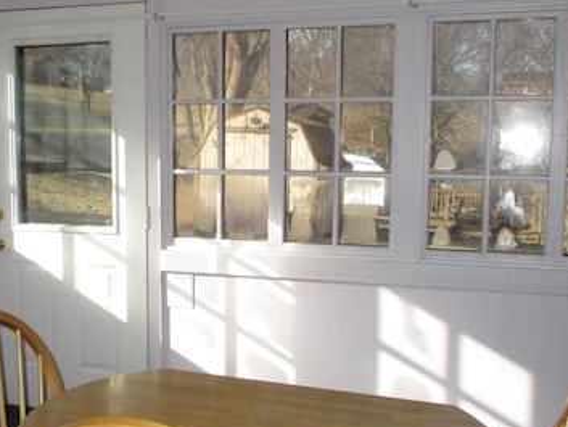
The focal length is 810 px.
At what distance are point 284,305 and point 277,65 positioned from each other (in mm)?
1075

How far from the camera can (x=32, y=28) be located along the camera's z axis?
12.8 feet

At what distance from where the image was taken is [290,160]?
12.1 ft

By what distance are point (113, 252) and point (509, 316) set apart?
1811mm

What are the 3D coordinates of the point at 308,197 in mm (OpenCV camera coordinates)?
(105, -71, 3695)

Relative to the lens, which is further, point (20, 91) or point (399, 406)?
point (20, 91)

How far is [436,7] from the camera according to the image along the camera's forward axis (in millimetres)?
3494

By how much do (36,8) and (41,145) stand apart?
0.66m

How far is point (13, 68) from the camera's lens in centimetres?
394

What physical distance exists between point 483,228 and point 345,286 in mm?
630

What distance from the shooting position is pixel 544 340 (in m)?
3.46

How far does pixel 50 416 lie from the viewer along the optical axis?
1924 millimetres

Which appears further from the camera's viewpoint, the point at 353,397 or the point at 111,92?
the point at 111,92

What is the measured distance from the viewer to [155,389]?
7.09ft

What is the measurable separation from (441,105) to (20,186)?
2.06 meters

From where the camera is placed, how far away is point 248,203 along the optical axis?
376cm

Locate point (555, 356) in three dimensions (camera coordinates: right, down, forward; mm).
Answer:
(1107, 590, 3457)

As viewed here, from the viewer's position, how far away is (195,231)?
383cm

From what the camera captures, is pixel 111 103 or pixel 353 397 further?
pixel 111 103

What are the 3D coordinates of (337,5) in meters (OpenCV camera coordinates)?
(0.22, -0.89, 3.56)

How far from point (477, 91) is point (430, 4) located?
41 cm
